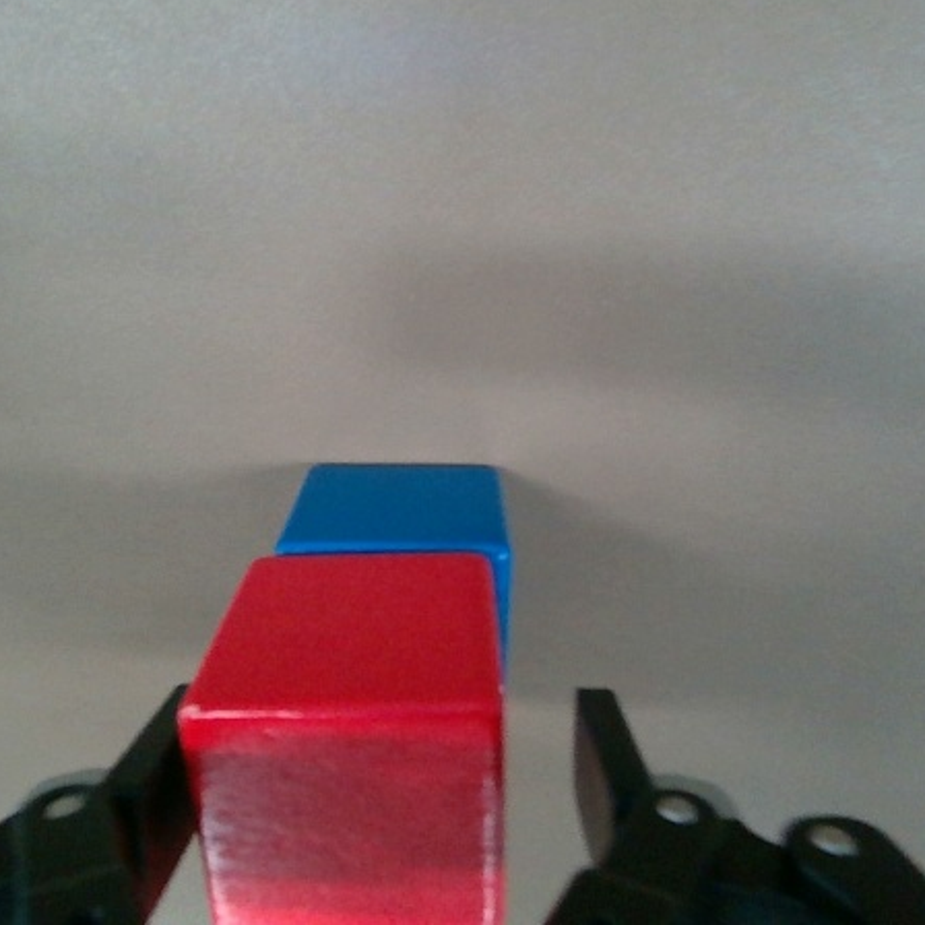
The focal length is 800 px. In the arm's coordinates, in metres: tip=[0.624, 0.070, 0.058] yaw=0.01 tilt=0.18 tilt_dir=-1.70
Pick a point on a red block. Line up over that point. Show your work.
Red block: pixel (347, 729)
Spot straight below the gripper: (402, 723)
Error right in the picture ≈ -0.004 m
Error up in the picture ≈ 0.029 m
Picture right, in the arm's axes = (cos(yaw), sin(yaw)) = (cos(0.01), sin(0.01)) = (1.000, 0.010)
Picture up, in the arm's axes = (-sin(yaw), cos(yaw)) = (-0.010, 1.000)
Move = error right * picture right + error up * picture up = -0.004 * (1.000, 0.010) + 0.029 * (-0.010, 1.000) = (-0.004, 0.029) m
Goal = tip + move = (0.624, 0.070) + (-0.004, 0.029) = (0.620, 0.099) m
Length of the move = sqrt((-0.004)^2 + 0.029^2) = 0.029 m
Lined up to begin with (within 0.02 m)? 0.029 >= 0.02, so no
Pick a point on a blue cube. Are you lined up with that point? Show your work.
Blue cube: pixel (397, 513)
Spot straight below the gripper: (402, 723)
Error right in the picture ≈ -0.002 m
Error up in the picture ≈ 0.035 m
Picture right, in the arm's axes = (cos(yaw), sin(yaw)) = (cos(0.01), sin(0.01)) = (1.000, 0.010)
Picture up, in the arm's axes = (-sin(yaw), cos(yaw)) = (-0.010, 1.000)
Move = error right * picture right + error up * picture up = -0.002 * (1.000, 0.010) + 0.035 * (-0.010, 1.000) = (-0.002, 0.035) m
Goal = tip + move = (0.624, 0.070) + (-0.002, 0.035) = (0.622, 0.105) m
Length of the move = sqrt((-0.002)^2 + 0.035^2) = 0.035 m
Lined up (within 0.02 m)? 0.035 >= 0.02, so no
